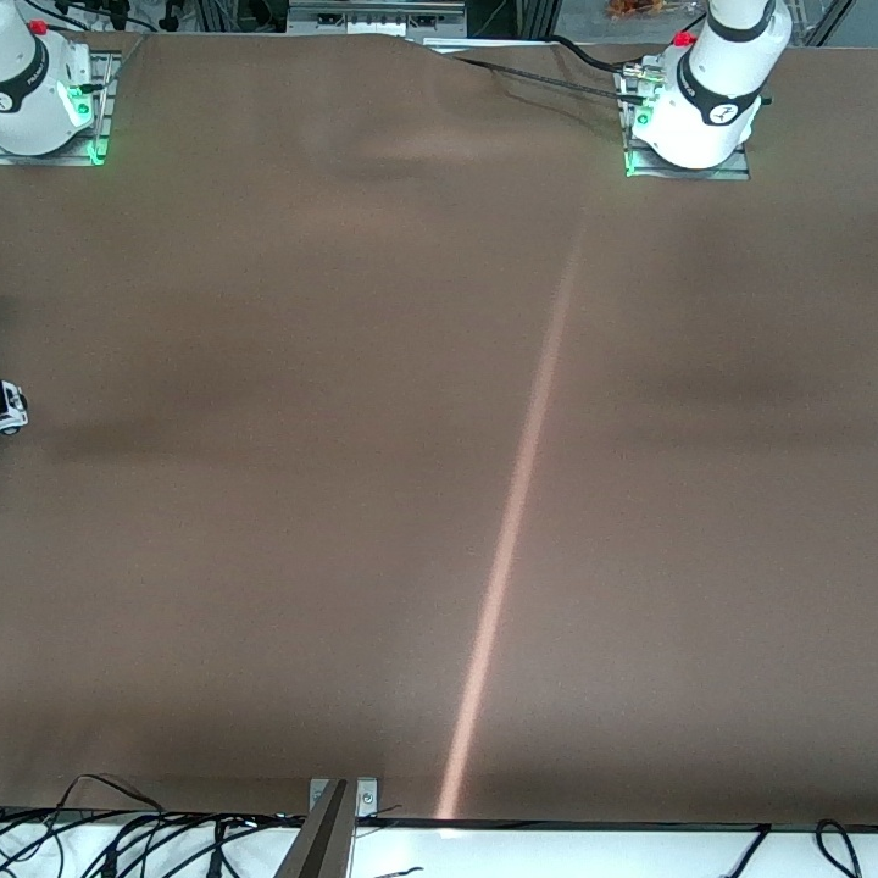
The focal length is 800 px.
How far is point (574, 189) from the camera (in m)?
1.233
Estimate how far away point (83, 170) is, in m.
1.243
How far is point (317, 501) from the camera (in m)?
1.078
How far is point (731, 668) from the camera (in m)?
1.008
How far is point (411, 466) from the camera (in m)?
1.093
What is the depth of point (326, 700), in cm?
99.5
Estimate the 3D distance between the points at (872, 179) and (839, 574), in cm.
63.6
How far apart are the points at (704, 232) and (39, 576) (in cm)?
107.8
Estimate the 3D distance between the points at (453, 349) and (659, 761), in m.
0.599
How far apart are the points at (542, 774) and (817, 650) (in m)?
0.393
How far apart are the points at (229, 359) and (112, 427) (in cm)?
18.9
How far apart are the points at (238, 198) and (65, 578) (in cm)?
61.9
